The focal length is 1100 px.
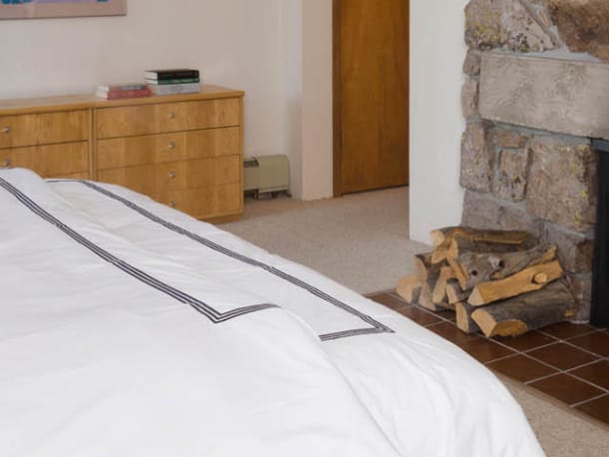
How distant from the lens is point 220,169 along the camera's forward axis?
583 centimetres

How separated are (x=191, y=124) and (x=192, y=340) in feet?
13.3

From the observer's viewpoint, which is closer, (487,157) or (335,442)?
(335,442)

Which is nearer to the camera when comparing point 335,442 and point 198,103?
point 335,442

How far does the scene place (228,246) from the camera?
2.38m

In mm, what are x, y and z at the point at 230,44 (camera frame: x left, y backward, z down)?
(415, -6210, -1047)

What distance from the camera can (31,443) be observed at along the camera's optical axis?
1.46 meters

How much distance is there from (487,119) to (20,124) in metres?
2.19

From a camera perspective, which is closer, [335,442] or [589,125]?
[335,442]

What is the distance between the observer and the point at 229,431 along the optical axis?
4.98 ft

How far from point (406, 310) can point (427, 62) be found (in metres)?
1.25

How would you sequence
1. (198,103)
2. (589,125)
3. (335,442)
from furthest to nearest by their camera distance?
1. (198,103)
2. (589,125)
3. (335,442)

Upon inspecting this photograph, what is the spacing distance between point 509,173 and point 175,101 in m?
1.90

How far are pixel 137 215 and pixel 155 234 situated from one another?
232 mm

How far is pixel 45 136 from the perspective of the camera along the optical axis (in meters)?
5.29

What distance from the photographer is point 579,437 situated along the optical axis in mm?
3149

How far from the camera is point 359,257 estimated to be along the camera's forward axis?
5083 mm

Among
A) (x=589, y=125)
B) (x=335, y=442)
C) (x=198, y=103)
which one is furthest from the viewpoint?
(x=198, y=103)

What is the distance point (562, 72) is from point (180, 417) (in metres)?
2.99

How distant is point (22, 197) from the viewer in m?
2.72

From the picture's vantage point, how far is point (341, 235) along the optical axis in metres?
5.49

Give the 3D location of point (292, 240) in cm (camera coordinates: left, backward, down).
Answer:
(5, -540, 5)

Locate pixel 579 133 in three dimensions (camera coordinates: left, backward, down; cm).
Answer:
(-104, -412, -36)
